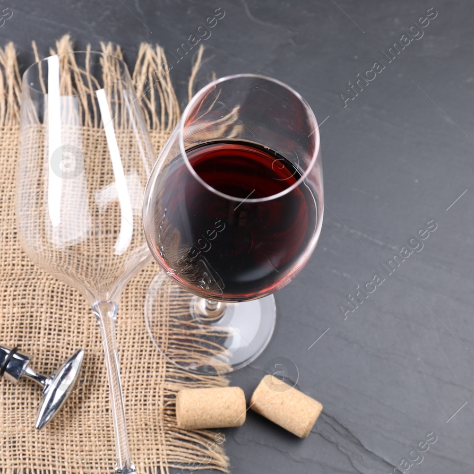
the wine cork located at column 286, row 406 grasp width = 23 mm
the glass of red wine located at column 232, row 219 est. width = 82 mm
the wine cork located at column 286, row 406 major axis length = 41 mm
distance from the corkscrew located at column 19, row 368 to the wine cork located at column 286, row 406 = 160 mm
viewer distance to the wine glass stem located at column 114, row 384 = 483 mm
